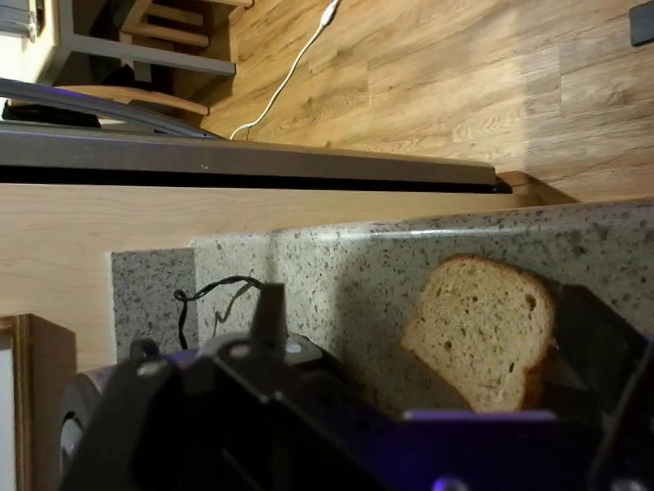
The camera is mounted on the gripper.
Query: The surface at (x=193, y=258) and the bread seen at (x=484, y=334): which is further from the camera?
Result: surface at (x=193, y=258)
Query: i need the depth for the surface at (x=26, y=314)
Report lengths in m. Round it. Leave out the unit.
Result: 0.53
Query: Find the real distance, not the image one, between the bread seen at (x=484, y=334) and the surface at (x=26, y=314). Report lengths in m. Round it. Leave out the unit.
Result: 0.48
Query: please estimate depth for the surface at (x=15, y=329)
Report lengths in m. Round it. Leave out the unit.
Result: 0.52
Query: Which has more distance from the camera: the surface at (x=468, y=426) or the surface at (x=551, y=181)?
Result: surface at (x=551, y=181)
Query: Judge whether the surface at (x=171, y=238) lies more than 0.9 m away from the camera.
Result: no
